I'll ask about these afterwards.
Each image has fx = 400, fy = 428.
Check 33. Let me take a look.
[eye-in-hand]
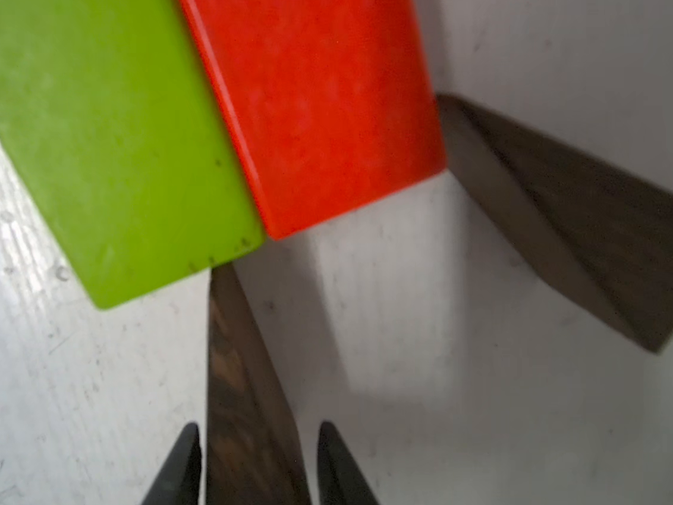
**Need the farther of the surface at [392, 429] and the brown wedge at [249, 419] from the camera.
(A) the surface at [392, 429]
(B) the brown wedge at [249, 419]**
(A) the surface at [392, 429]

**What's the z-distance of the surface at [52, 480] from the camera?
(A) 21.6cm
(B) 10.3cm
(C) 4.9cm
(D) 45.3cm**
(B) 10.3cm

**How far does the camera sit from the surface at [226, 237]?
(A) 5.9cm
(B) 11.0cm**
(A) 5.9cm

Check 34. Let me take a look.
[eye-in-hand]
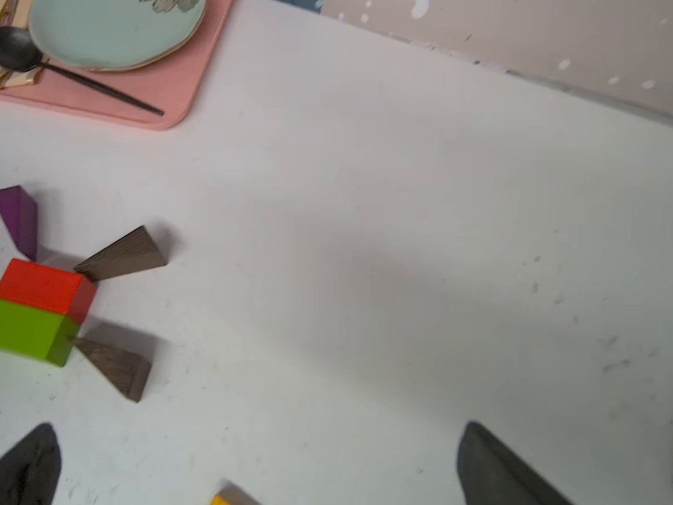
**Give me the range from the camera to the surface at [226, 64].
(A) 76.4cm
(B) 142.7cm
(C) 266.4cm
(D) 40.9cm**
(D) 40.9cm

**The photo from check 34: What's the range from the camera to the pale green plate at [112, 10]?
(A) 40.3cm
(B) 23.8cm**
(A) 40.3cm

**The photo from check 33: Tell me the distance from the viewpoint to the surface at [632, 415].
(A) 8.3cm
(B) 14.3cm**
(B) 14.3cm

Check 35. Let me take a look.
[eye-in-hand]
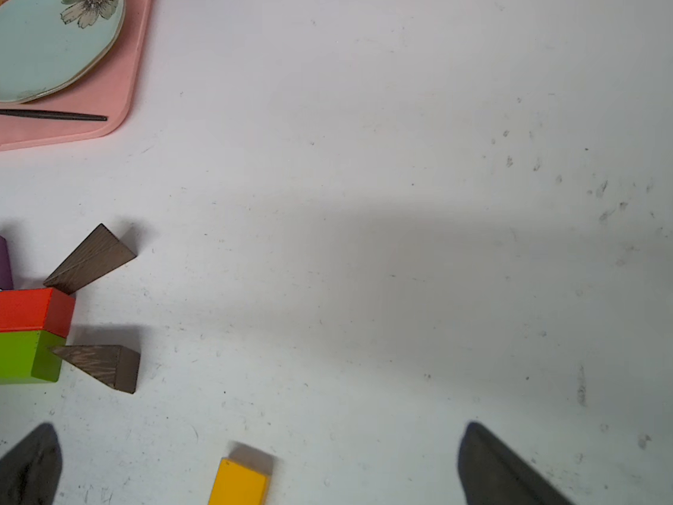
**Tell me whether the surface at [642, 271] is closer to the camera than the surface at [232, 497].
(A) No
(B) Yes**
(A) No

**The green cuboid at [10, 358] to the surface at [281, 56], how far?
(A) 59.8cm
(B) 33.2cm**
(B) 33.2cm

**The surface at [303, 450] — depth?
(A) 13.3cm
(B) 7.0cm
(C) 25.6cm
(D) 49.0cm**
(C) 25.6cm

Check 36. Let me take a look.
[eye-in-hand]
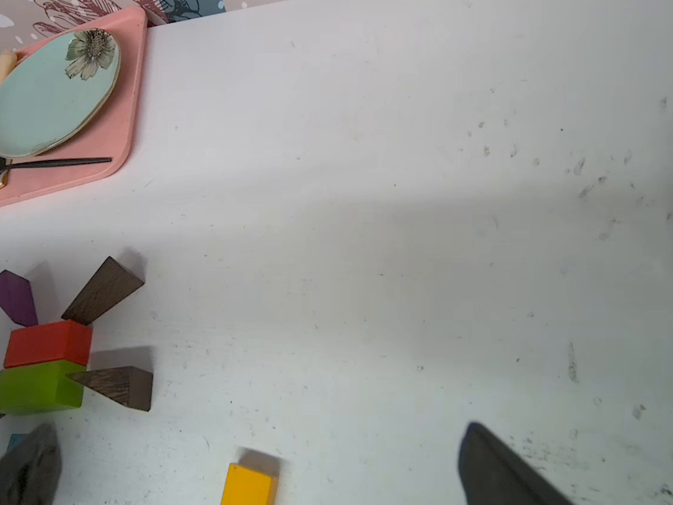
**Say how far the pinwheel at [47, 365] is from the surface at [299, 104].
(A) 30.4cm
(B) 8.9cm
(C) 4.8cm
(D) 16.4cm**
(A) 30.4cm

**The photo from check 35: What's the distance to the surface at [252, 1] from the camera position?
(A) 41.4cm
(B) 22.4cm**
(A) 41.4cm

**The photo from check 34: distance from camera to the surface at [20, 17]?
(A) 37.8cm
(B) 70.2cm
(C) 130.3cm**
(A) 37.8cm

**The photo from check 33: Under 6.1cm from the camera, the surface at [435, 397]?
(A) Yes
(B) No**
(B) No

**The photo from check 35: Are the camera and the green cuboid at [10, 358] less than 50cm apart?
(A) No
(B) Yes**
(B) Yes

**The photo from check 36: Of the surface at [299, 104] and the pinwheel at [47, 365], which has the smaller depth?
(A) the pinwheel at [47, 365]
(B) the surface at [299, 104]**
(A) the pinwheel at [47, 365]

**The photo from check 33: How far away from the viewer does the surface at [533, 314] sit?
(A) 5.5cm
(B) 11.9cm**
(B) 11.9cm

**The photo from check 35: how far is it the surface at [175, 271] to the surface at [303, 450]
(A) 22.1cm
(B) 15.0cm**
(B) 15.0cm

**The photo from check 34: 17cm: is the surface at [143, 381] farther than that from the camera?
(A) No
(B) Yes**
(B) Yes

